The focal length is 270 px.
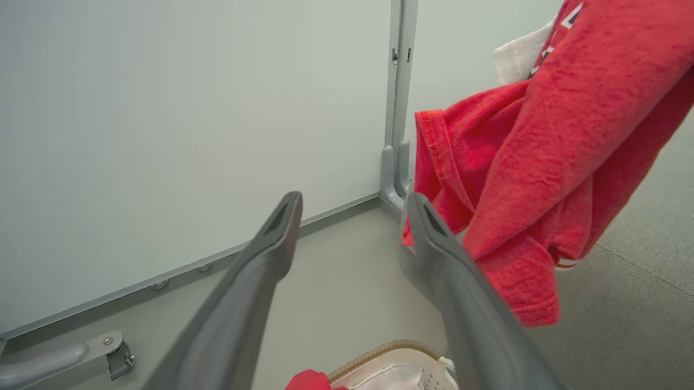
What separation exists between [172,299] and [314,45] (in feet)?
2.381

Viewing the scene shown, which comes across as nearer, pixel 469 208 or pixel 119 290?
pixel 469 208

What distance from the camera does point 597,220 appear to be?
18.9 cm

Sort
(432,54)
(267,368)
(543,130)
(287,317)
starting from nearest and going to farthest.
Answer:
(543,130)
(267,368)
(287,317)
(432,54)

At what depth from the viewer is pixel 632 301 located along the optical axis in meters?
0.300

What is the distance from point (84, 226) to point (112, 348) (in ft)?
0.823

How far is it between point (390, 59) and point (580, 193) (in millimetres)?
644

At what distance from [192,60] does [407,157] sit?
649 millimetres

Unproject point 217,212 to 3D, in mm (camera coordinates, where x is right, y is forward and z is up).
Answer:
(-317, 636, -14)

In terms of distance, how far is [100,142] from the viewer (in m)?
0.454

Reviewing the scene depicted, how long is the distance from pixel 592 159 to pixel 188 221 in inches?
27.34

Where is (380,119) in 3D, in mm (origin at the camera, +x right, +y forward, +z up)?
(95, 769, 254)

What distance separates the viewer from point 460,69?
2.747ft

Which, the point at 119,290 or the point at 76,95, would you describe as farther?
the point at 119,290

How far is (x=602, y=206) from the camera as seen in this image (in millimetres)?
184

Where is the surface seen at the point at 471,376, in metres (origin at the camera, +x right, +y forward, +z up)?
(0.030, 0.063, -0.042)

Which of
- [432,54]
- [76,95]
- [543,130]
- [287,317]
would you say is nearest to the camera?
[543,130]

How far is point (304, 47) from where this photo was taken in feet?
1.855

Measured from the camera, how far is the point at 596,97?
5.70 inches

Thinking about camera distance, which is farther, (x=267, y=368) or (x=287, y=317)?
(x=287, y=317)

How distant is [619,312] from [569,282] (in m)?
0.061

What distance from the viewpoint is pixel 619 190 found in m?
0.176

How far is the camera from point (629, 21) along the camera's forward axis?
0.423 ft
